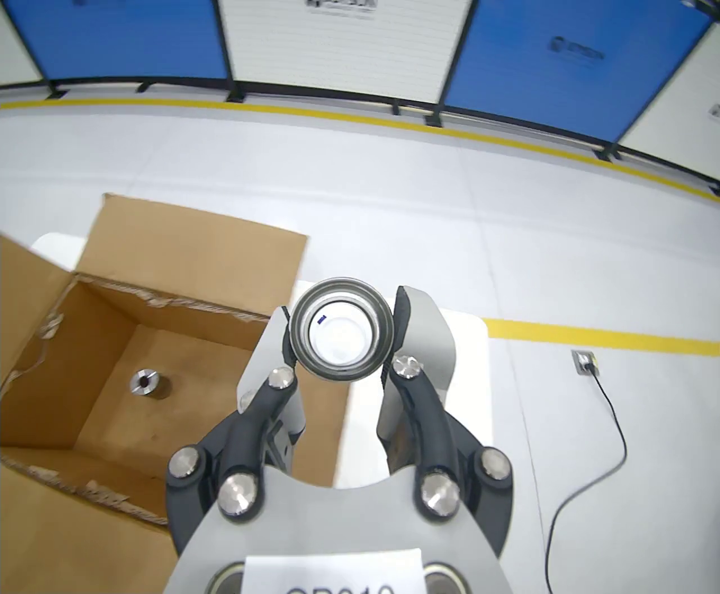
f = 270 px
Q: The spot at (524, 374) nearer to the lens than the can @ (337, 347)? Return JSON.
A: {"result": false}
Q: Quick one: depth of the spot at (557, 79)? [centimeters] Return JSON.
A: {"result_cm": 173.2}
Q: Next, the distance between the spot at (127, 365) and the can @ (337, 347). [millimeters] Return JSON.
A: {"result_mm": 503}
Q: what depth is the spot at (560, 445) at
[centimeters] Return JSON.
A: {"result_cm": 101.1}
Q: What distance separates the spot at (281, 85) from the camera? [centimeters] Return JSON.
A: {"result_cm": 195.1}
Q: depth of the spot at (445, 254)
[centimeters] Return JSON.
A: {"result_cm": 142.6}
